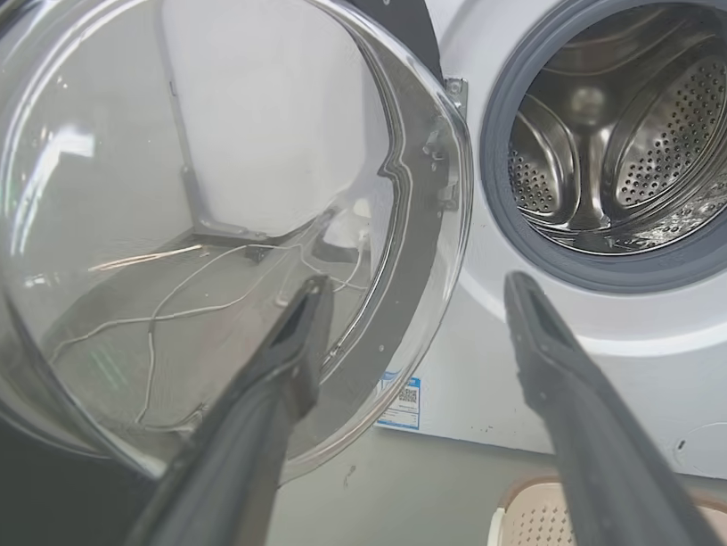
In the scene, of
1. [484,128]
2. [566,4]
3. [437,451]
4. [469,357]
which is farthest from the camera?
[437,451]

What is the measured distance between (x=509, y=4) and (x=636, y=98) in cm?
46.0

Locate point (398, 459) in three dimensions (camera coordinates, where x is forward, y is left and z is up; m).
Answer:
(0.687, -0.055, -0.292)

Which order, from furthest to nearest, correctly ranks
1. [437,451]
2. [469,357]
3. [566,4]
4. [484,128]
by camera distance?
[437,451], [469,357], [484,128], [566,4]

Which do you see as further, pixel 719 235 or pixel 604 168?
pixel 604 168

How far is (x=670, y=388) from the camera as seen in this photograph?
0.513 m

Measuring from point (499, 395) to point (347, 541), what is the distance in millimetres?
279

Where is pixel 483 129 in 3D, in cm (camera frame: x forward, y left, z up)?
(45.7, -12.8, 15.5)

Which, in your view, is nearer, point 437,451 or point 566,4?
point 566,4

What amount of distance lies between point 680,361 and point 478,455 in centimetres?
33.0

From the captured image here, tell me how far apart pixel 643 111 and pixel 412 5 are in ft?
1.968

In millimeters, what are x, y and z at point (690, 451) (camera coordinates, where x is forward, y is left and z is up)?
(554, -456, -254)

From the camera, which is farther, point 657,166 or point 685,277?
point 657,166

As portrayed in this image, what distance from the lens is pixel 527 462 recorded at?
64.4 cm

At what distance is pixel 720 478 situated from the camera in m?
0.582

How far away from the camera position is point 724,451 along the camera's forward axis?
0.537 metres

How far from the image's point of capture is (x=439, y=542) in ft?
1.874

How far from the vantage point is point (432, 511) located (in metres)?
0.610

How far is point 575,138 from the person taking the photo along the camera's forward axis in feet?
2.503

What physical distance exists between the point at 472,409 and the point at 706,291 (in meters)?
0.345

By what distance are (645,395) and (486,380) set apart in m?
0.210

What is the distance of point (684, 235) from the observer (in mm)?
469

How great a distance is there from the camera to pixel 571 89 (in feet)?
2.392
